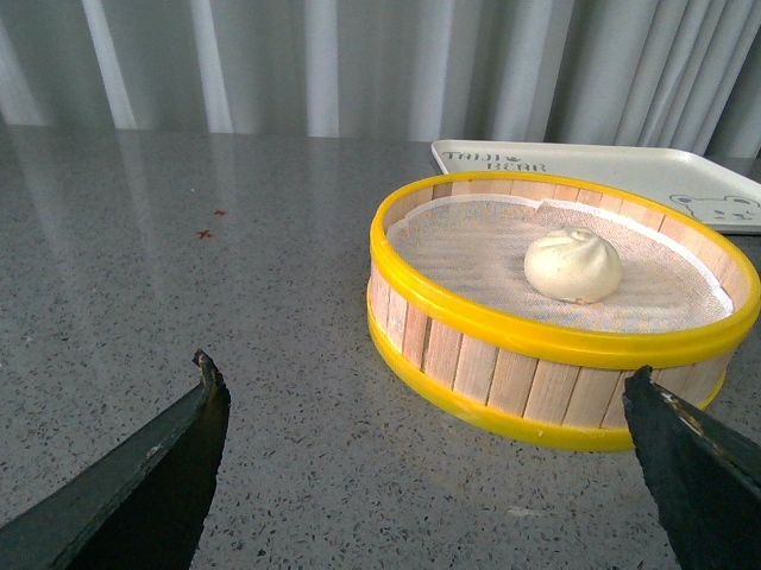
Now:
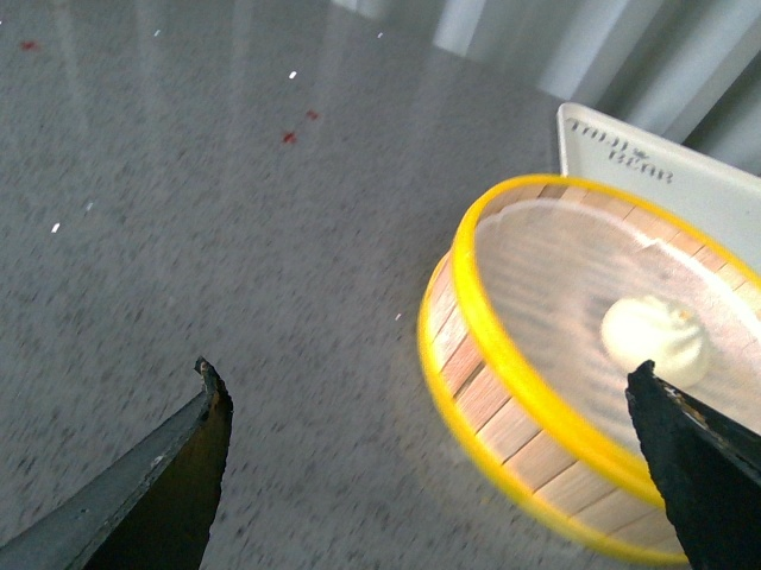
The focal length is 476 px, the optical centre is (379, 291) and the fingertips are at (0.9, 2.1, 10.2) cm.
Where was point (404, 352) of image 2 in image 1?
[367, 356]
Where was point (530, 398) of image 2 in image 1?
[477, 322]
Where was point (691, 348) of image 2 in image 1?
[599, 254]
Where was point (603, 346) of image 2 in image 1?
[532, 287]
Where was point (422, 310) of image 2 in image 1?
[370, 319]
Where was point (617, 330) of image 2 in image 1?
[535, 266]
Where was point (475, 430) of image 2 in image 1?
[450, 386]
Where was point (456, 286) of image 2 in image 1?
[382, 271]
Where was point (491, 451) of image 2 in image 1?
[471, 397]
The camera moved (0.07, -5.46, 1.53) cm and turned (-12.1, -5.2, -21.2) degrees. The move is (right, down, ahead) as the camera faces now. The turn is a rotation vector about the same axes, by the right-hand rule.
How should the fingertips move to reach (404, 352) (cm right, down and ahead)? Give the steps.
Same point in image 1: (367, 356)
Lens distortion: small
Corrected for the turn = (367, 356) rotated by (12.1, 5.2, 21.2) degrees = (405, 256)
Shift in y = 256 − 352 = -96 px
Pixels from centre = 256 − 291 = -35 px
Depth = (focal length × move down − pixels from centre × move ahead) ÷ shift = (476 × (-5.46) − (-35) × 1.53) ÷ (-96) = (-2598.96 − (-53.55)) ÷ (-96) = -2545.41 ÷ (-96) = 26.5 cm
Right of the camera = (x − centre x) × depth ÷ focal length = (404 − 379) × 26.5 ÷ 476 = 1.4 cm
Down from the camera = (y − centre y) × depth ÷ focal length = (352 − 291) × 26.5 ÷ 476 = 3.4 cm
Offset = (right, down, depth) − fingertips = (1.4, 3.4, 26.5) − (0.9, 2.1, 10.2) = (0.5, 1.3, 16.3) cm
Between the fingers? no
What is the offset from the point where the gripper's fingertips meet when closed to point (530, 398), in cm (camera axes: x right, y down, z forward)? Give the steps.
Same point in image 1: (477, 322)
Lens distortion: small
Corrected for the turn = (477, 322) rotated by (12.1, 5.2, 21.2) degrees = (522, 265)
Shift in y = 265 − 398 = -133 px
Pixels from centre = 265 − 291 = -26 px
Depth = (focal length × move down − pixels from centre × move ahead) ÷ shift = (476 × (-5.46) − (-26) × 1.53) ÷ (-133) = (-2598.96 − (-39.78)) ÷ (-133) = -2559.18 ÷ (-133) = 19.2 cm
Right of the camera = (x − centre x) × depth ÷ focal length = (530 − 379) × 19.2 ÷ 476 = 6.1 cm
Down from the camera = (y − centre y) × depth ÷ focal length = (398 − 291) × 19.2 ÷ 476 = 4.3 cm
Offset = (right, down, depth) − fingertips = (6.1, 4.3, 19.2) − (0.9, 2.1, 10.2) = (5.2, 2.2, 9.0) cm
Between the fingers? no
